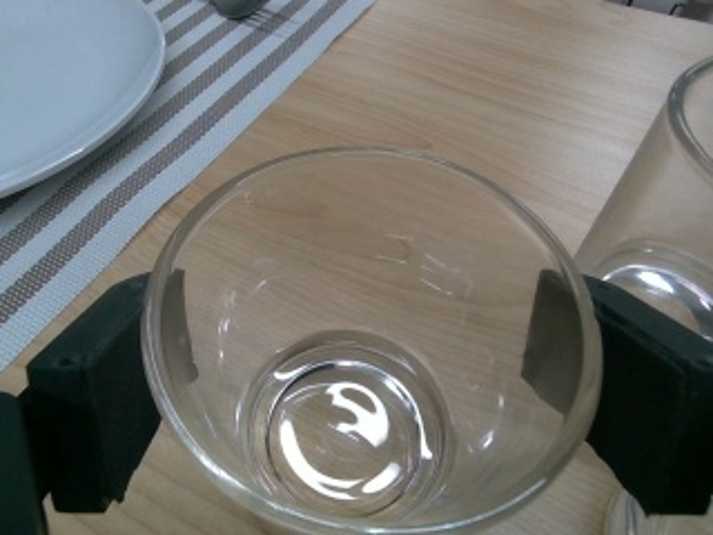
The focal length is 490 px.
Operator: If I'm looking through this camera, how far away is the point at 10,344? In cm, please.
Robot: 16.0
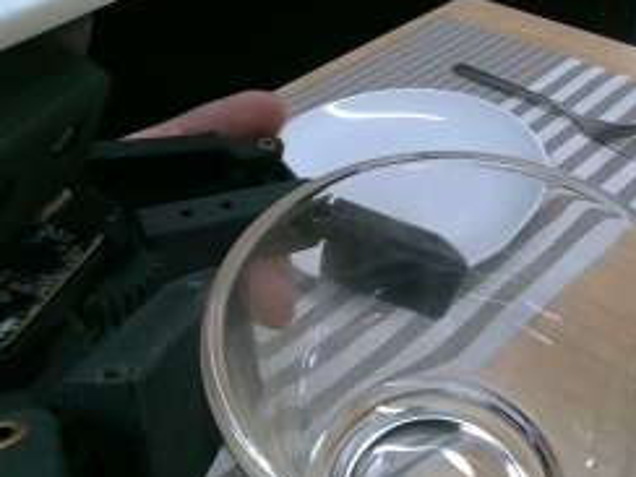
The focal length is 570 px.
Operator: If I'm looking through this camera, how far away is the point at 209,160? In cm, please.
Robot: 16.4
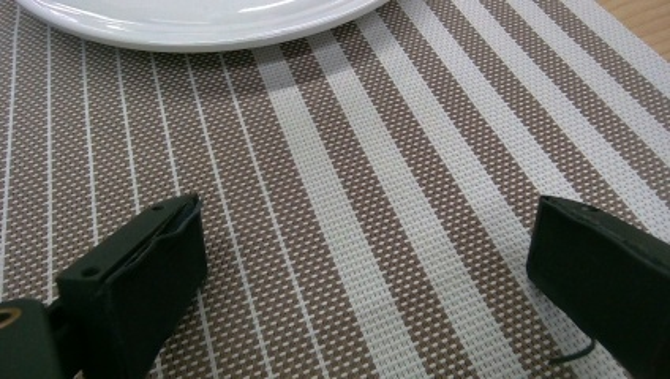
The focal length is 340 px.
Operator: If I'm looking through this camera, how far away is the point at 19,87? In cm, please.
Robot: 12.9
